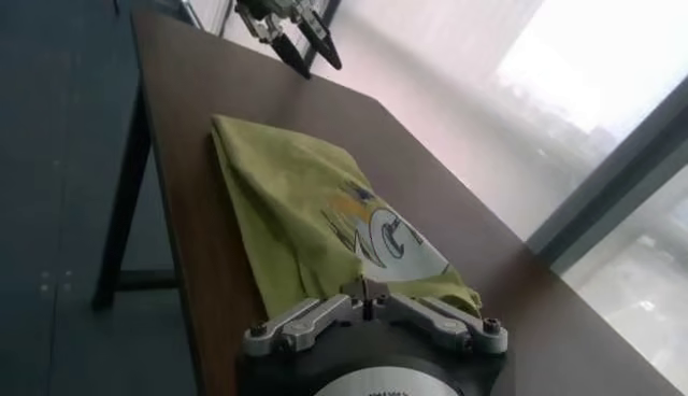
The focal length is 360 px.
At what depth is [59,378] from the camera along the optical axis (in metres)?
0.768

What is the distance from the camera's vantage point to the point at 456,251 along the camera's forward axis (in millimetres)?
492

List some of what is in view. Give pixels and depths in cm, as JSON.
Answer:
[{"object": "shirt", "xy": [291, 203], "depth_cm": 35.4}]

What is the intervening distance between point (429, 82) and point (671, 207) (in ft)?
2.169

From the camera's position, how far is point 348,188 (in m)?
0.418

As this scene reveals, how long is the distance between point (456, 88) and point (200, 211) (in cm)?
88.7

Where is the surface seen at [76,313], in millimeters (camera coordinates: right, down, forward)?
(-682, 276, 885)

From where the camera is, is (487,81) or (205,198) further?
(487,81)

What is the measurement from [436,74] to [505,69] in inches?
8.25

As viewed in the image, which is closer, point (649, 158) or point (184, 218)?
point (184, 218)

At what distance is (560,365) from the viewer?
0.388 m

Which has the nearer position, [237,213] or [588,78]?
[237,213]

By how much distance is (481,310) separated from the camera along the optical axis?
394 mm

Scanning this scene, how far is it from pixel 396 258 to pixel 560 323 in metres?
0.280

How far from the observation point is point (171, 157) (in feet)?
1.120

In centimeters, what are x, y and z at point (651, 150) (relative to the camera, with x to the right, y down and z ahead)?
(57.3, -10.1, 65.8)

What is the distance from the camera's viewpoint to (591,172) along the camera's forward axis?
740mm

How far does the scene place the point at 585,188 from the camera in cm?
75.1
